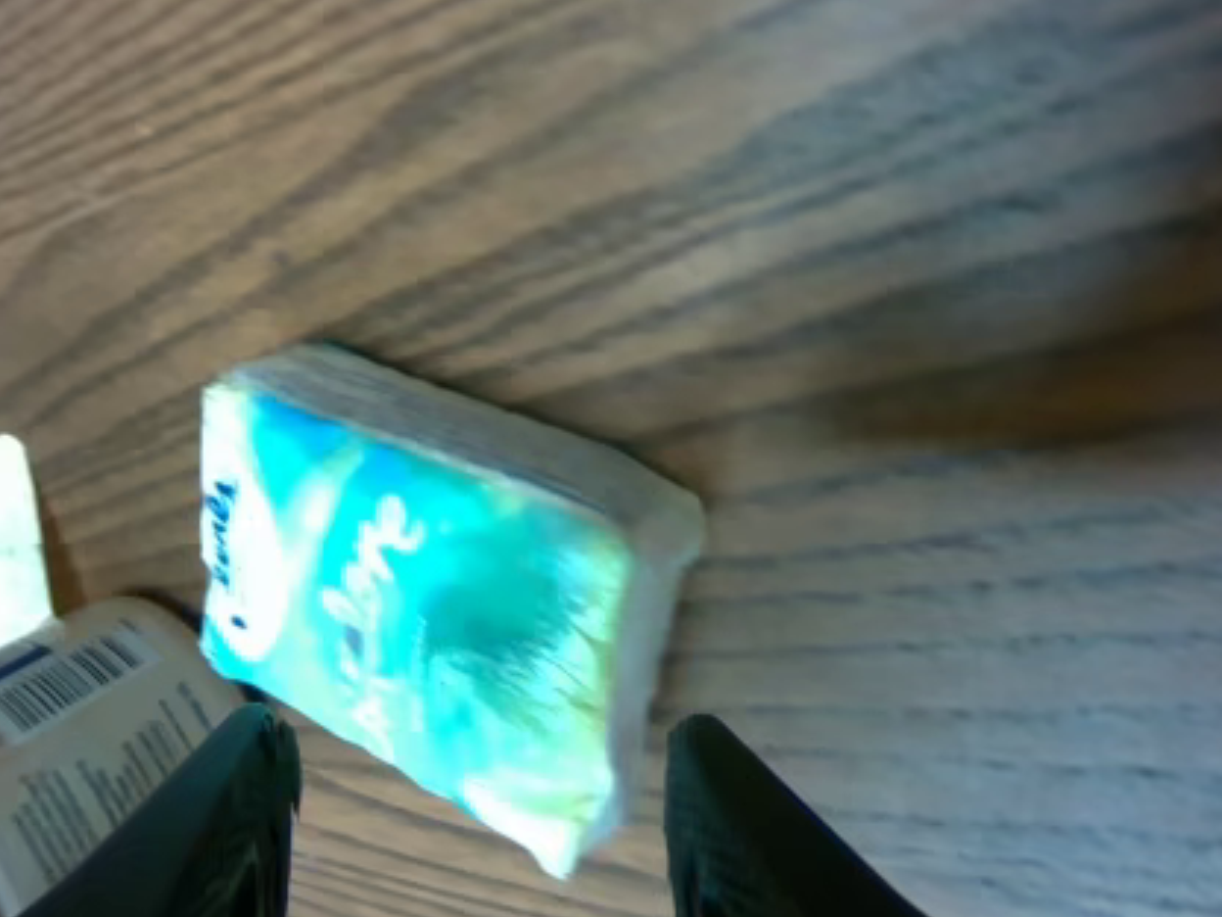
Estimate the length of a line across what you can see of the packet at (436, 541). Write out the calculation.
True span ≈ 5.0 cm
Opposite edges: (362, 745), (486, 406)
Apparent span = √((486 − 362)² + (745 − 406)²) = 361 px
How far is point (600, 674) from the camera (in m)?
0.11
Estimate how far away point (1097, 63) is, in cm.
9.1
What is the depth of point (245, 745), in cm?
8.1
